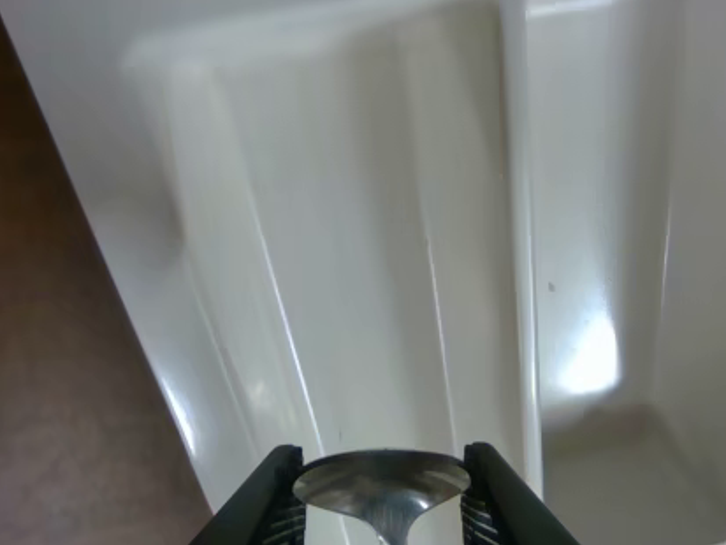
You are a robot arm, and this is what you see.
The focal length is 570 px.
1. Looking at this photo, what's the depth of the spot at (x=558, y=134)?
174 millimeters
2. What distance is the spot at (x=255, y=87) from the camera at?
155 millimeters
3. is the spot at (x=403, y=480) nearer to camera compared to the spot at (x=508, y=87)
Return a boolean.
True
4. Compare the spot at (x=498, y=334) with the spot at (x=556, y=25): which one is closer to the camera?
The spot at (x=556, y=25)
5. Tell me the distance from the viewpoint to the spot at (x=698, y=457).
208 millimeters
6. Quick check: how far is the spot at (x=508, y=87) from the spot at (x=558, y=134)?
24 millimeters
